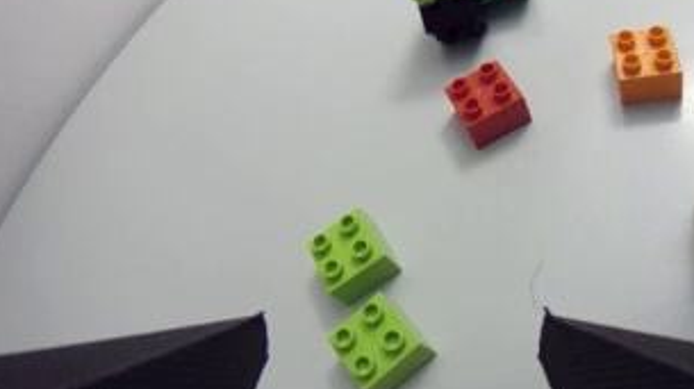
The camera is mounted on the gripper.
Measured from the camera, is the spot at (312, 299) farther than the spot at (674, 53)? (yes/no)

yes

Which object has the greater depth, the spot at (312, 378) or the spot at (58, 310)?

the spot at (58, 310)

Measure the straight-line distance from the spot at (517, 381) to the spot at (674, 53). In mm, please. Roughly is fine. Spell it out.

one hundred sixty-two millimetres

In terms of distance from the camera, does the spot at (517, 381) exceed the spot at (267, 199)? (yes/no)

no

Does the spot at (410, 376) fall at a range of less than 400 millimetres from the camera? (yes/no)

yes

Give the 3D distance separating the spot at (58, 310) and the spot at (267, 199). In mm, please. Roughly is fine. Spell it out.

two hundred twenty-six millimetres

